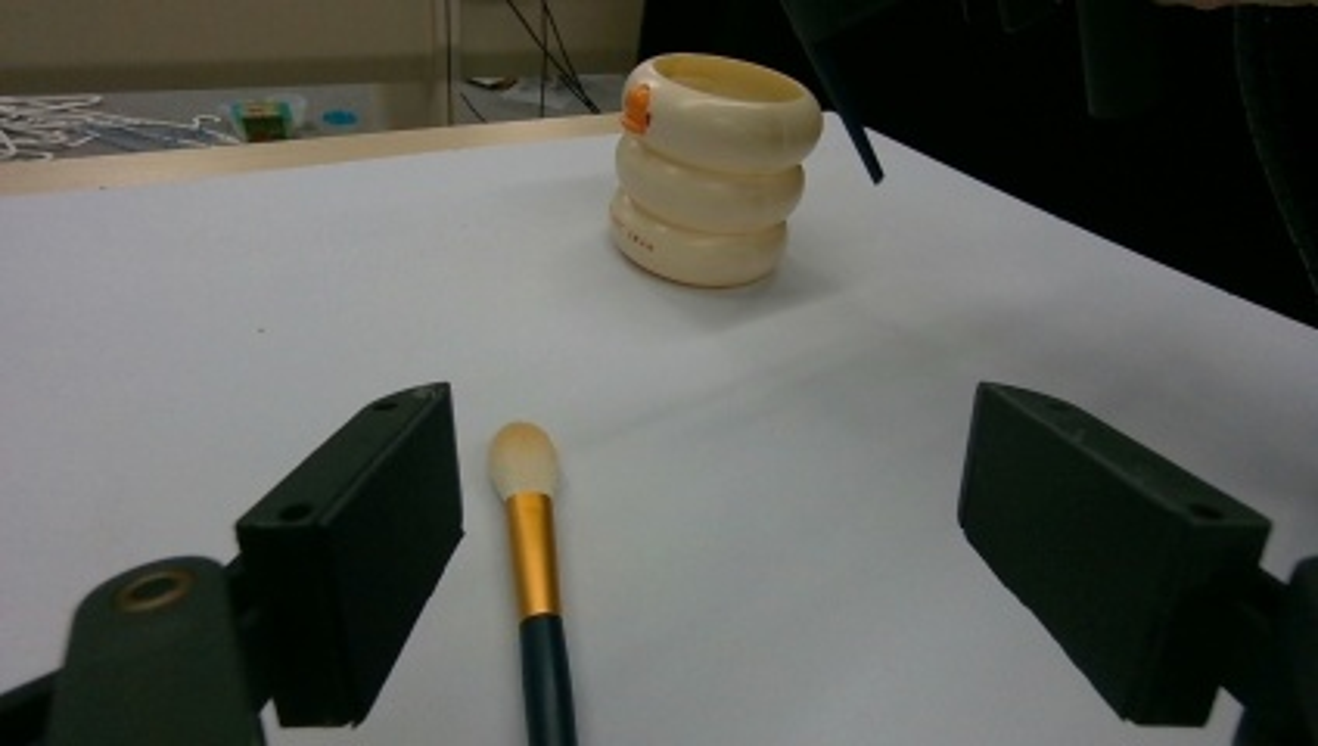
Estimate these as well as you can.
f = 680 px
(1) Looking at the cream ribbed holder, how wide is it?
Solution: 0.10 metres
